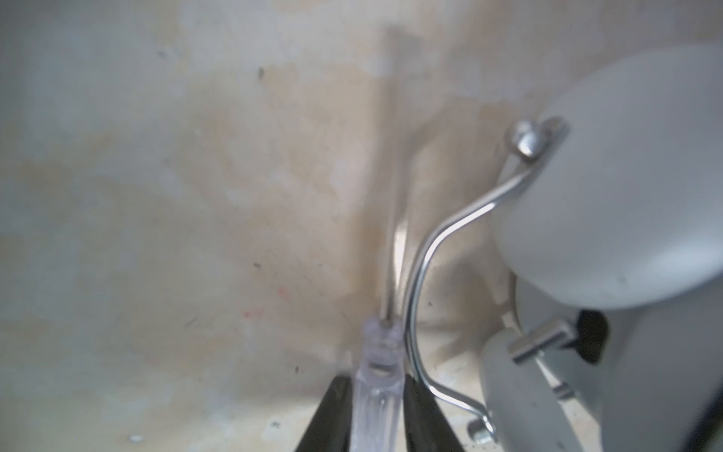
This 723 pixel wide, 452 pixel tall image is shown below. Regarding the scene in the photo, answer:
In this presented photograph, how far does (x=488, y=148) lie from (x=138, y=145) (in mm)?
84

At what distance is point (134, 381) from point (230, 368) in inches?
1.05

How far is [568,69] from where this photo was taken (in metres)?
0.065

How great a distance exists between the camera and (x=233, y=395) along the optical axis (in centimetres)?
8.1

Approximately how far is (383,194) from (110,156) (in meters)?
0.062

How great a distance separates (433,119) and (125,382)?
11.1 cm

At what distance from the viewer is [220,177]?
0.060m

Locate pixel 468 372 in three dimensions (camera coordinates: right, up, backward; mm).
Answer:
(38, -49, -97)

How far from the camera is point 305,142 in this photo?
6.1 cm

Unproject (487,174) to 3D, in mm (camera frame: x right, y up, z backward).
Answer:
(33, 16, -71)

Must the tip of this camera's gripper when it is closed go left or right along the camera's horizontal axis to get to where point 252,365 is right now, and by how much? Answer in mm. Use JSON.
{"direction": "left", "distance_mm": 36}

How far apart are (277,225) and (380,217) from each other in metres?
0.028

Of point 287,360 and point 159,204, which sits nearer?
point 159,204

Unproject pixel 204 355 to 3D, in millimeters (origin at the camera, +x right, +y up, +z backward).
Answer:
(-49, -33, -75)

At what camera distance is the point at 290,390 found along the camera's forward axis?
0.085 m

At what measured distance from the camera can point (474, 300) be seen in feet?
0.280

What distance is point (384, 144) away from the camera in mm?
64

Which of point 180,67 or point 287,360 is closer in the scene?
point 180,67

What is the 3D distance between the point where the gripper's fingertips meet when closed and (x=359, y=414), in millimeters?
13

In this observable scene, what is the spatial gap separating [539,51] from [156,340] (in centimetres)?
12.5

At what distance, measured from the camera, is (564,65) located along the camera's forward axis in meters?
0.065

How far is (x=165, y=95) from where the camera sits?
0.053 meters

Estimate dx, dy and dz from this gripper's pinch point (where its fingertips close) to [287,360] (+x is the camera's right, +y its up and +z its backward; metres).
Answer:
(-0.026, 0.014, 0.015)
